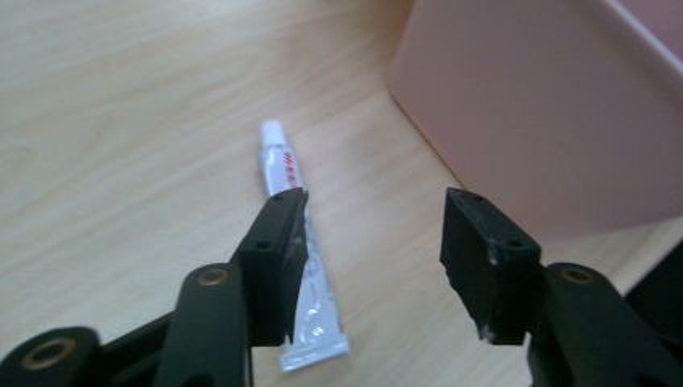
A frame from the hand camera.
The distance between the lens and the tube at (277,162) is 18.9 centimeters.
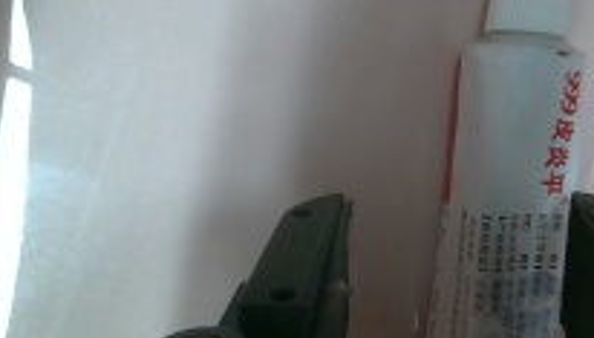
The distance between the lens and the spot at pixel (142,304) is 11.6 centimeters.
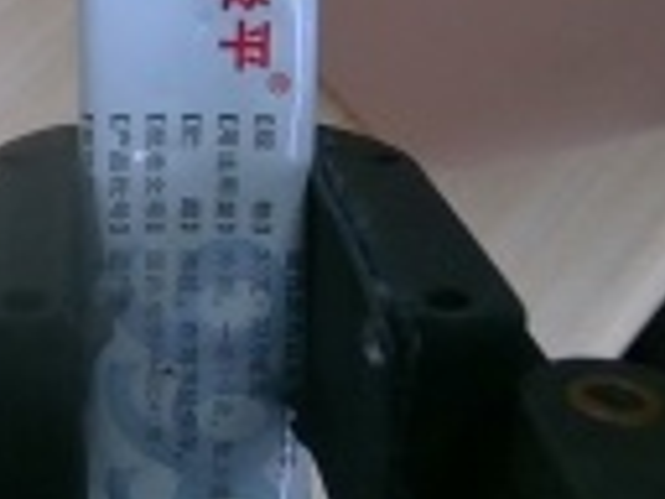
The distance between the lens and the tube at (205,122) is 9.1 centimeters.
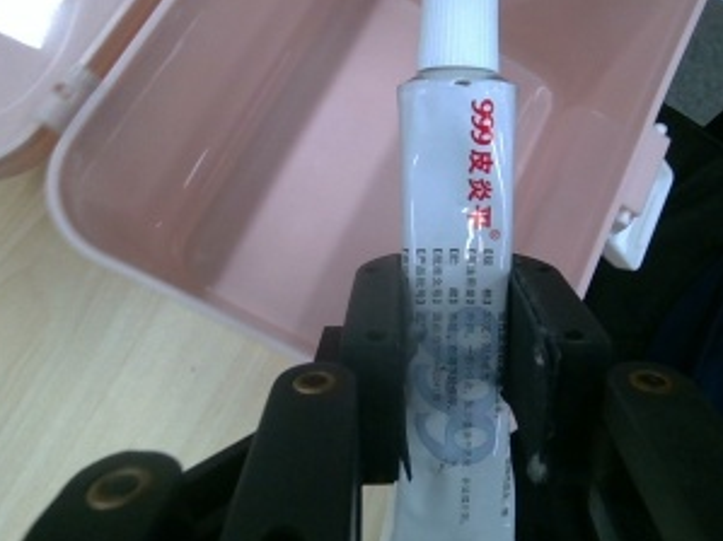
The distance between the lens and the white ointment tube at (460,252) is 9.2 centimeters.
